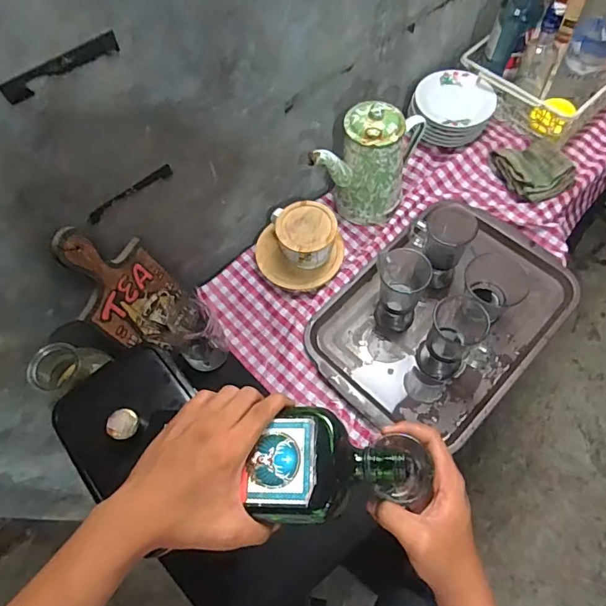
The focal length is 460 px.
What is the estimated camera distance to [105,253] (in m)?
0.65

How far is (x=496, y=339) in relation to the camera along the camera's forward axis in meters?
0.78

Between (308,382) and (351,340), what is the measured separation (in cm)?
10.3

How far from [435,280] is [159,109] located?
0.53m

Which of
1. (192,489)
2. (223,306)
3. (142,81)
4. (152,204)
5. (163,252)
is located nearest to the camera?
(192,489)

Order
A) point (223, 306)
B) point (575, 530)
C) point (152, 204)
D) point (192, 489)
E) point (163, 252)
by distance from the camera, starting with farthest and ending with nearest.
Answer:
point (575, 530) > point (223, 306) > point (163, 252) > point (152, 204) > point (192, 489)

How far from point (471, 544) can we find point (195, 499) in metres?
0.22

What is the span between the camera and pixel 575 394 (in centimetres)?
145.0

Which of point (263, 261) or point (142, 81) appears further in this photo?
point (263, 261)

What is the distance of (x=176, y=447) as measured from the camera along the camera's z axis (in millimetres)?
360

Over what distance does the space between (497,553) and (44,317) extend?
4.197 feet

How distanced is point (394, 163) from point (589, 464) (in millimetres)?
1164

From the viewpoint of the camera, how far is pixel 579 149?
889mm

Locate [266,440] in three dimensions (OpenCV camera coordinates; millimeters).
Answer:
(-30, 114, 380)

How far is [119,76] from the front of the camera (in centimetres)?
50.2

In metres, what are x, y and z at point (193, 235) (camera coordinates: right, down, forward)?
(-0.185, -0.113, 0.772)

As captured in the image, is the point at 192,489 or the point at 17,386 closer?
the point at 192,489

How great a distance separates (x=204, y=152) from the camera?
2.165 feet

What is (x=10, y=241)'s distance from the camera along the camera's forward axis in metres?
0.54

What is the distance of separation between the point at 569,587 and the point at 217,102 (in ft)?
4.74

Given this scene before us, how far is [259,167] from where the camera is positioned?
2.526ft

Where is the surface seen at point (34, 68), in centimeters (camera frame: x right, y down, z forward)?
(-25.6, -22.4, 43.8)

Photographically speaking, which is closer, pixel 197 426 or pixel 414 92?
pixel 197 426
